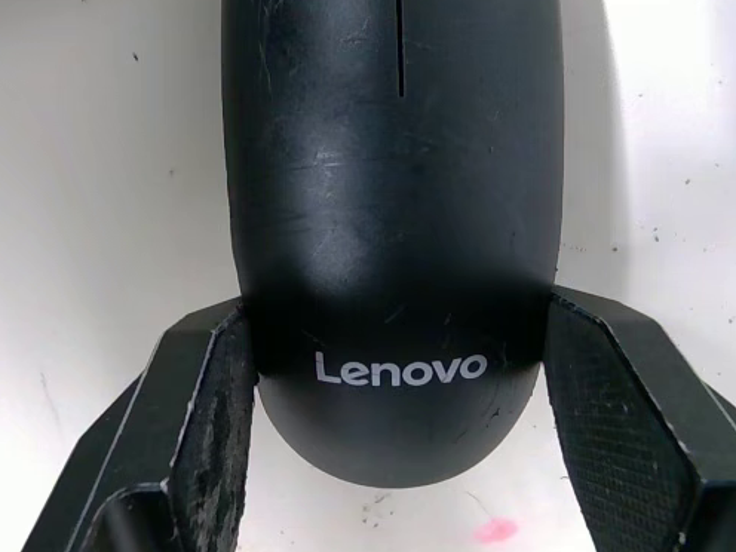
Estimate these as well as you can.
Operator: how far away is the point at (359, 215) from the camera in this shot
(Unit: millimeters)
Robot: 80 mm
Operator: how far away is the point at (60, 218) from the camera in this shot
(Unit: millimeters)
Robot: 123 mm
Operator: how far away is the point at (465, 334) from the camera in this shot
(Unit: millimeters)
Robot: 84 mm
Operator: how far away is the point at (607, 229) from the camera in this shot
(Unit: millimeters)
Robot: 128 mm
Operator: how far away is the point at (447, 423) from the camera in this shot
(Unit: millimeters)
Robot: 88 mm
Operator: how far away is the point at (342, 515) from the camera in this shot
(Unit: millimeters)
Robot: 139 mm
